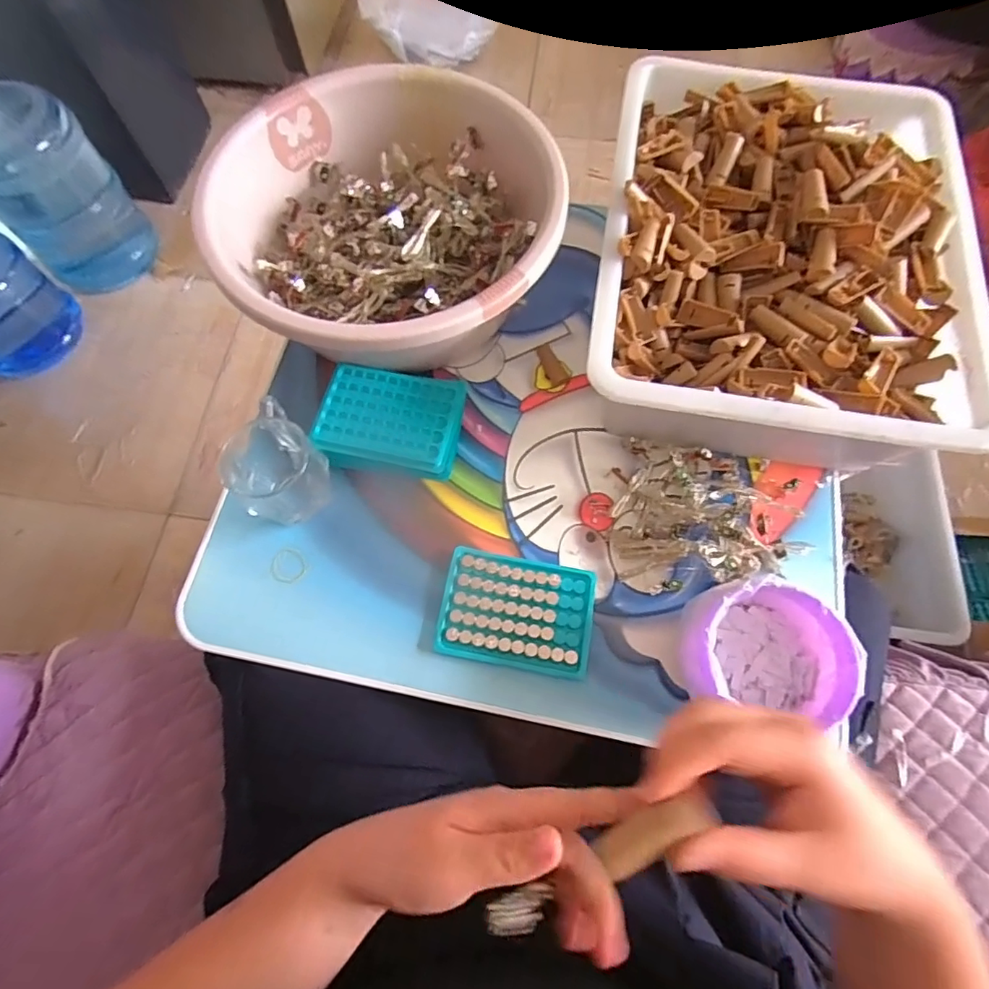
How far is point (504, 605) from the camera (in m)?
0.45
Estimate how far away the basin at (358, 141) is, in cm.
52.6
